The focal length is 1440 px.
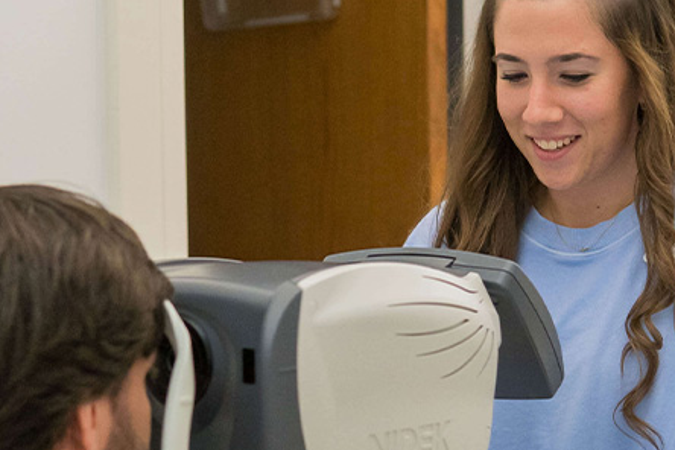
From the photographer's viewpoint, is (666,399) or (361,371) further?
(666,399)

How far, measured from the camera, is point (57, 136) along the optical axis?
1656 millimetres

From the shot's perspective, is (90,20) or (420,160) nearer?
(90,20)

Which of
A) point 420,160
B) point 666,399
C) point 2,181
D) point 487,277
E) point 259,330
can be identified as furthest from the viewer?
point 420,160

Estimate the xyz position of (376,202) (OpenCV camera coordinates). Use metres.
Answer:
(0.06, -0.04, 2.40)

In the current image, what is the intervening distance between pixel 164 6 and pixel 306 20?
0.77 m

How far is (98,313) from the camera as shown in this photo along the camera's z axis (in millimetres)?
768

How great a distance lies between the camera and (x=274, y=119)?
2550 mm

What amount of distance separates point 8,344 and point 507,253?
0.83 metres

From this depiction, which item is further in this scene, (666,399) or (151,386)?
(666,399)

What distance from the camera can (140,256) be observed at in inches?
31.8

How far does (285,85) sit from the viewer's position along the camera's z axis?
8.33 feet

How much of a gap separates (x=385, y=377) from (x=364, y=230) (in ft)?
5.02

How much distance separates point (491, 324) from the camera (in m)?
0.98

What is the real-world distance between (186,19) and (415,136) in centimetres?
59

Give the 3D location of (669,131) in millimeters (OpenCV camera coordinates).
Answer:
(326, -91, 1423)

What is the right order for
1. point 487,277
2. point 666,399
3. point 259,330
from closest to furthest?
point 259,330 < point 487,277 < point 666,399

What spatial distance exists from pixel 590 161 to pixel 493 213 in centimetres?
13

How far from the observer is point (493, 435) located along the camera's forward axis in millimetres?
1426

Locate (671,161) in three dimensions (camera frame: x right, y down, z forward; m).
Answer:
(0.33, -0.06, 1.43)

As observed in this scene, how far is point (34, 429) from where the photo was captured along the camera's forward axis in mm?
762

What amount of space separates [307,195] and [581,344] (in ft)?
3.79

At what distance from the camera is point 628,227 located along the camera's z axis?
4.69ft
